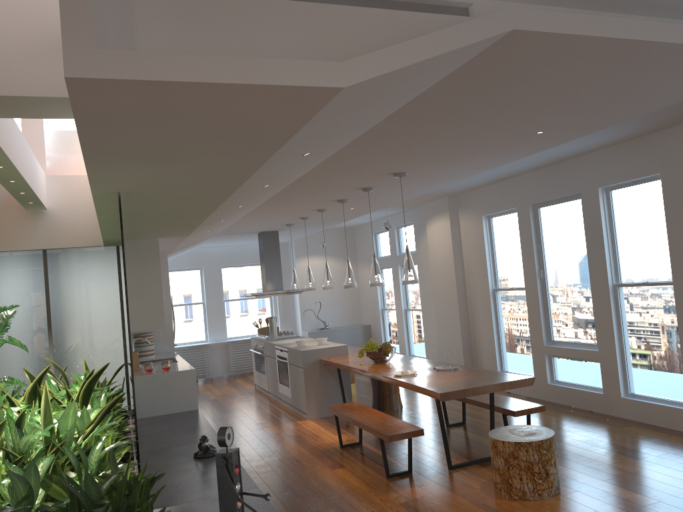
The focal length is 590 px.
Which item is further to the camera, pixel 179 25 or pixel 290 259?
pixel 290 259

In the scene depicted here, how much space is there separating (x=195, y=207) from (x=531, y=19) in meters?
2.85

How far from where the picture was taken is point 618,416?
5984 mm

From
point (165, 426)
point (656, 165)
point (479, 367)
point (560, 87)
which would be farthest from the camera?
point (479, 367)

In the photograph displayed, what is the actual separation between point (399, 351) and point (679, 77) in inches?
320

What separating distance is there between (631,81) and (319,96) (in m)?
1.94

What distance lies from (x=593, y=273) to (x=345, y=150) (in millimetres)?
3420

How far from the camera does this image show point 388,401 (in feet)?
23.7

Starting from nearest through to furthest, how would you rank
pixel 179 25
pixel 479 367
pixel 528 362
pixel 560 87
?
1. pixel 179 25
2. pixel 560 87
3. pixel 528 362
4. pixel 479 367

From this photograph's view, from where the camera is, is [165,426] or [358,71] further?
[165,426]

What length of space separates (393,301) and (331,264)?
169 centimetres

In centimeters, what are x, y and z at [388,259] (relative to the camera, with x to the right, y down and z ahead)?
(86, 7, 1076)

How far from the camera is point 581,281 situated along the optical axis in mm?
6436

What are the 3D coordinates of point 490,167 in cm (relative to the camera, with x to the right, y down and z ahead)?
(135, -81, 535)

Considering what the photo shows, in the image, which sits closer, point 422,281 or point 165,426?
point 165,426

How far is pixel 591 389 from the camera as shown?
6.38m

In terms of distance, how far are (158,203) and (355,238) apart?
26.9 ft

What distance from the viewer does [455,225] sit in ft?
27.9

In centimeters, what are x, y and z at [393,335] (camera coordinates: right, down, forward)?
(96, 148, 1098)

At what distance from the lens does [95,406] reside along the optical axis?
480 cm

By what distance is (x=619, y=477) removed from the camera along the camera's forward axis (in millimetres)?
4344

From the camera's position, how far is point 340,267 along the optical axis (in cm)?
1202

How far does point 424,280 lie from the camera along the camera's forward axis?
9562mm
